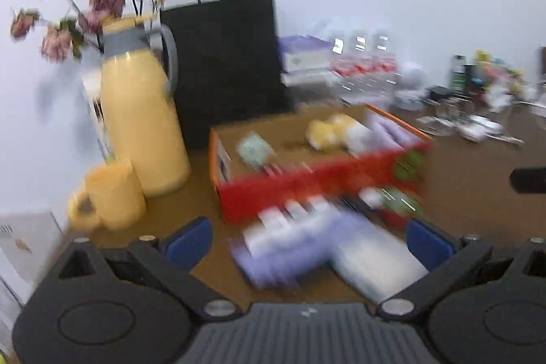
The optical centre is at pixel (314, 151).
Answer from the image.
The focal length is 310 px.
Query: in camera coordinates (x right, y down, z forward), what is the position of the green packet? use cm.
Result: [-10.5, 1.0, 55.1]
